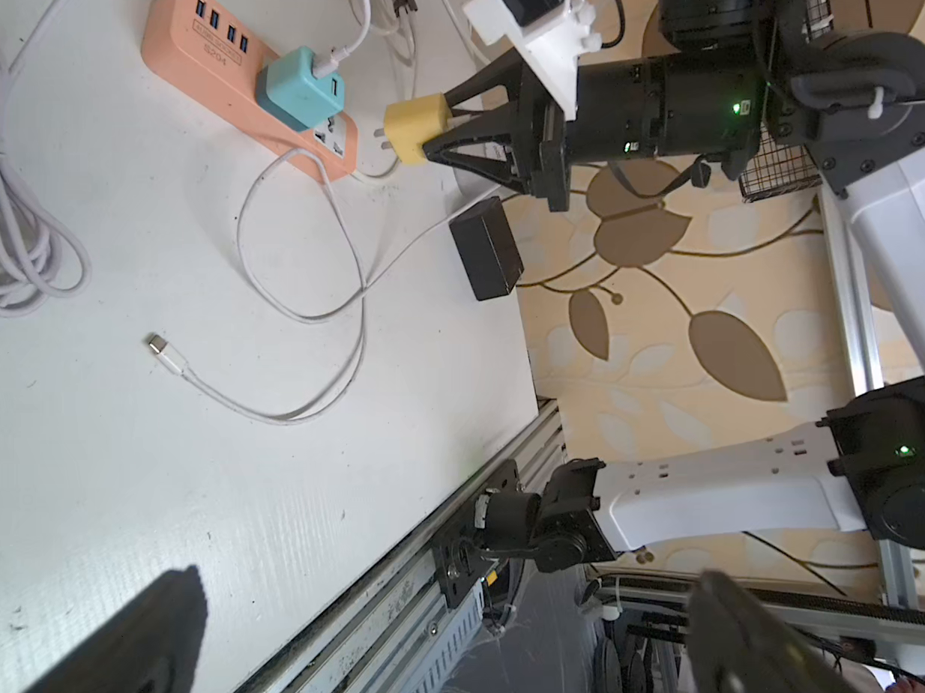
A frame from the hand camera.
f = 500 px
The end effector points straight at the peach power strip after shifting 5.7 in to the left and 3.2 in up.
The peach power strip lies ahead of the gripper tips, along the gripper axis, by 11.0 in.
